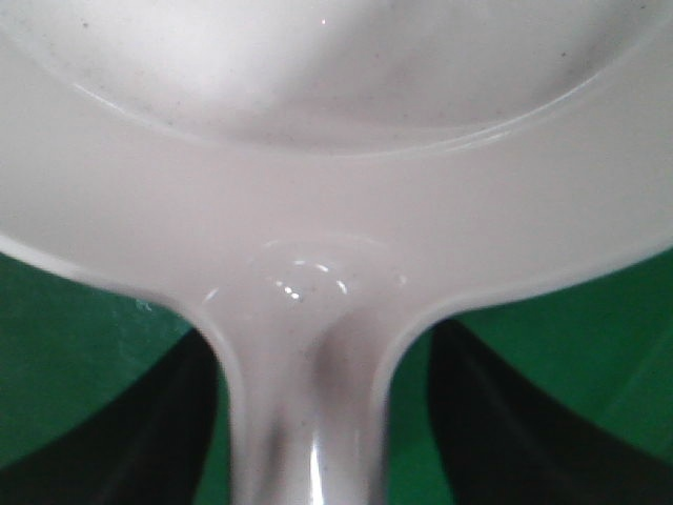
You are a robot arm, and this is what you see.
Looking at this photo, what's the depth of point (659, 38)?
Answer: ~4.5 inches
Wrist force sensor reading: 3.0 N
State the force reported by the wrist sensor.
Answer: The wrist force sensor reads 3.0 N.
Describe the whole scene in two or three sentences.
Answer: A glossy white object shaped like a spoon fills most of the view, with its wide, shallow bowl at the top and its narrow stem running down to the bottom edge. Blurry dark shapes, probably gripper fingers, sit on either side of the stem. The background is a plain green surface.
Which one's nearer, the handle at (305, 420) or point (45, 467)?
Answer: point (45, 467)
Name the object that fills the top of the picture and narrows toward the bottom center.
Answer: It is a glossy white object that looks like a spoon.
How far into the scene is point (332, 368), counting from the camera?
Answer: ~3.9 inches
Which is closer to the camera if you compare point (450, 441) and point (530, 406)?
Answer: point (530, 406)
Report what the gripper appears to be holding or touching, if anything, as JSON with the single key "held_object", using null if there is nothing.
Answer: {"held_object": "white spoon-like object"}
